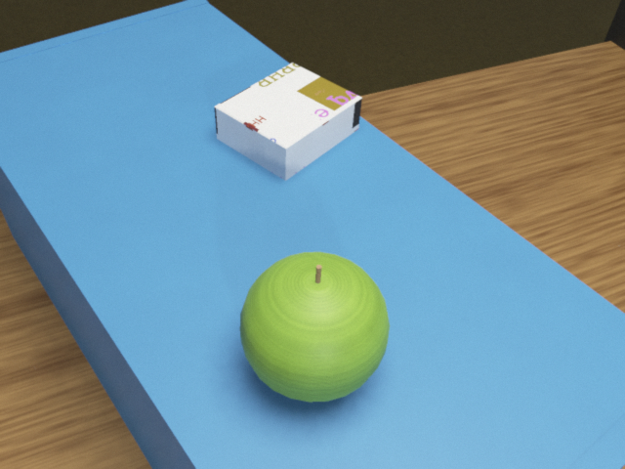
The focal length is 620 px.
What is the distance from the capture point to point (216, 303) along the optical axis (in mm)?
352

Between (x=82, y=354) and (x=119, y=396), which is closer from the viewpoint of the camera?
(x=119, y=396)

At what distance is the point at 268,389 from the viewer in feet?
1.04

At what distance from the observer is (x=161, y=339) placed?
334 millimetres

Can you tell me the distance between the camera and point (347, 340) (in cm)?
27.0

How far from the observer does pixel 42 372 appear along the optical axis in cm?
52.9

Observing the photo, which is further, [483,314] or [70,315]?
[70,315]

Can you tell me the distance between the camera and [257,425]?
0.990 feet

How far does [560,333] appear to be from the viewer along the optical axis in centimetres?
34.8

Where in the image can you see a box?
(287,119)

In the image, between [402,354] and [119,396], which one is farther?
[119,396]

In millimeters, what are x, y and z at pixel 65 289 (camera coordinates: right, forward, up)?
(-169, 424, -38)

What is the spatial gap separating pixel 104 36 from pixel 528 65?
0.63 metres

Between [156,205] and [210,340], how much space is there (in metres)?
0.11

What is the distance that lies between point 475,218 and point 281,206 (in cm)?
12.8

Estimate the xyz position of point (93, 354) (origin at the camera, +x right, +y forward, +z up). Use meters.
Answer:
(-0.165, 0.465, -0.090)

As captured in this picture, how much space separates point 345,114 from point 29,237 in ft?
0.86

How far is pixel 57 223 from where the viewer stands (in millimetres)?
391
